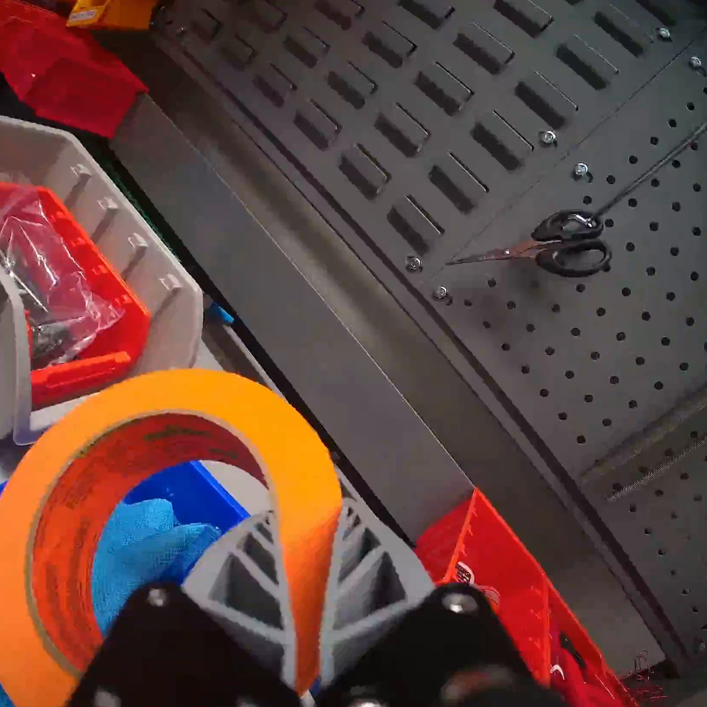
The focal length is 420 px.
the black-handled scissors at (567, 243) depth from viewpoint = 29.0 cm
